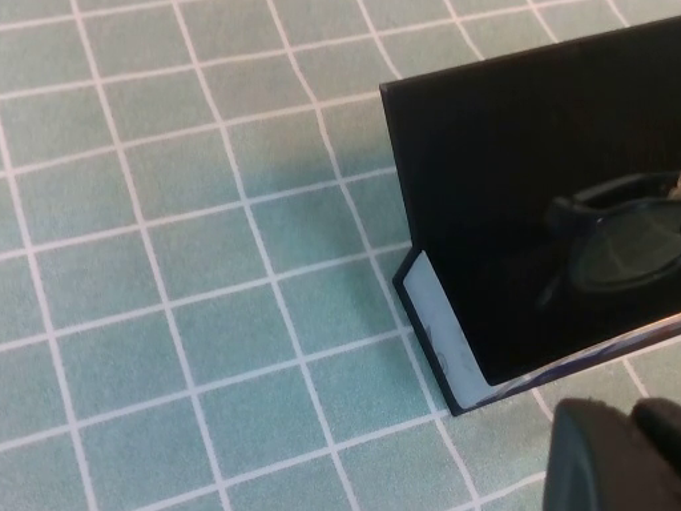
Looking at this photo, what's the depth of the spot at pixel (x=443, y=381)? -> ~34.6 cm
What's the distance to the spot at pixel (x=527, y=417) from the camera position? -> ~34.9 cm
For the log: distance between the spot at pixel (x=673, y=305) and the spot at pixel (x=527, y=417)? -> ~7.6 cm
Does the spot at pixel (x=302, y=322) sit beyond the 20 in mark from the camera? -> no
